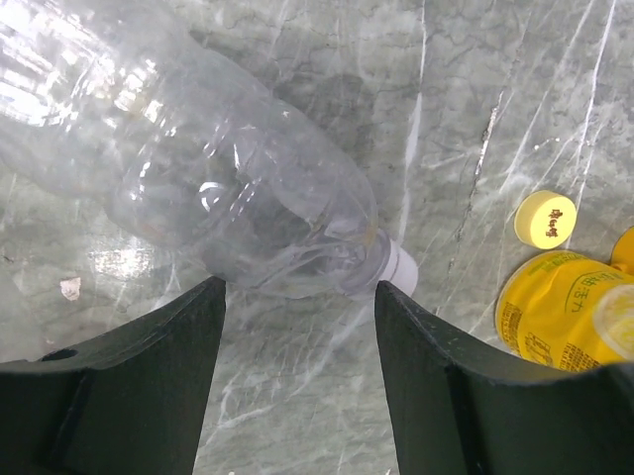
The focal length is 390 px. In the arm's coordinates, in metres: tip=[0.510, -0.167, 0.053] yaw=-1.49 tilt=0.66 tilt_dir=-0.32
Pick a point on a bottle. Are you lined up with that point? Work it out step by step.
Bottle: at (129, 118)
Going straight down, the gripper lands at: (290, 269)
Gap right in the image ≈ -0.058 m
Gap up in the image ≈ 0.062 m
Image right, in the arm's axes = (cos(yaw), sin(yaw)) = (cos(-1.49), sin(-1.49)) = (0.081, -0.997)
Image up, in the arm's axes = (-sin(yaw), cos(yaw)) = (0.997, 0.081)
Move = gap right × image right + gap up × image up = -0.058 × (0.081, -0.997) + 0.062 × (0.997, 0.081) = (0.057, 0.063) m
New position = tip + move = (0.510, -0.167) + (0.057, 0.063) = (0.567, -0.104) m
Distance to move = √(0.057² + 0.063²) = 0.085 m
Lined up (within 0.02 m)? 0.085 ≥ 0.02, so no
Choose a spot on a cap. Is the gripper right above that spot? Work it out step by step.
Cap: at (547, 215)
Going straight down, the gripper lands at: (290, 269)
Gap right in the image ≈ 0.135 m
Gap up in the image ≈ 0.017 m
Image right, in the arm's axes = (cos(yaw), sin(yaw)) = (cos(-1.49), sin(-1.49)) = (0.081, -0.997)
Image up, in the arm's axes = (-sin(yaw), cos(yaw)) = (0.997, 0.081)
Move = gap right × image right + gap up × image up = 0.135 × (0.081, -0.997) + 0.017 × (0.997, 0.081) = (0.028, -0.133) m
New position = tip + move = (0.510, -0.167) + (0.028, -0.133) = (0.538, -0.300) m
Distance to move = √(0.028² + (-0.133)²) = 0.136 m
Lined up (within 0.02 m)? 0.136 ≥ 0.02, so no
